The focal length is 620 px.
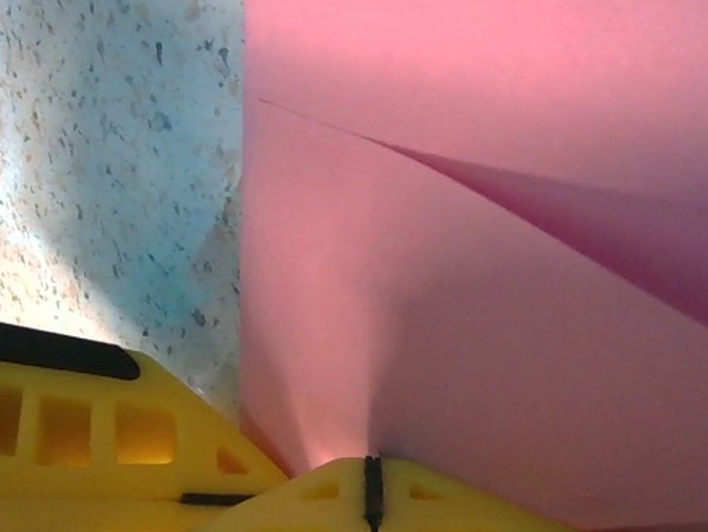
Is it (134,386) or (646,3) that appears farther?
(134,386)

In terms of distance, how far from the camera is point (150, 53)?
108 mm

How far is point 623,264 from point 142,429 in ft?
0.259

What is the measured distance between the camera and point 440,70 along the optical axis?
0.070 metres

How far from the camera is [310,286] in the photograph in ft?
0.308

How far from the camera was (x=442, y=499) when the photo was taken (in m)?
0.077

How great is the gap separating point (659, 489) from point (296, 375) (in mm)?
56

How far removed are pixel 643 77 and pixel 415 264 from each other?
3.4 centimetres

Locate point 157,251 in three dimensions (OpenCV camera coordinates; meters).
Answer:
(-0.039, -0.003, 0.123)

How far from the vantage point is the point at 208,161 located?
0.343 feet

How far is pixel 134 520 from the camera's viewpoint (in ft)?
0.285

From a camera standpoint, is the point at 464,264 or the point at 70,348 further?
the point at 70,348

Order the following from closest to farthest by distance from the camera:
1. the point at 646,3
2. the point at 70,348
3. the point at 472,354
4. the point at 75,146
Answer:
the point at 646,3 < the point at 472,354 < the point at 70,348 < the point at 75,146

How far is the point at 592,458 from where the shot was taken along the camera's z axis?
0.068m

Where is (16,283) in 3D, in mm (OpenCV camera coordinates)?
(-99, 5, 183)

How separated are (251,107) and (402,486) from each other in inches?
2.28

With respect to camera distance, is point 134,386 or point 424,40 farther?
point 134,386

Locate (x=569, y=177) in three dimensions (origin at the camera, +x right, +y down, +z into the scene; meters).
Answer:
(0.022, -0.009, 0.063)

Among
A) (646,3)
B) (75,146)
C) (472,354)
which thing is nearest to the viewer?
(646,3)

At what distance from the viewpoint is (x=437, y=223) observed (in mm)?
75

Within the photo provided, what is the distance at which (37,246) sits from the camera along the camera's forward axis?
165 mm

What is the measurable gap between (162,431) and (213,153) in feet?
0.153
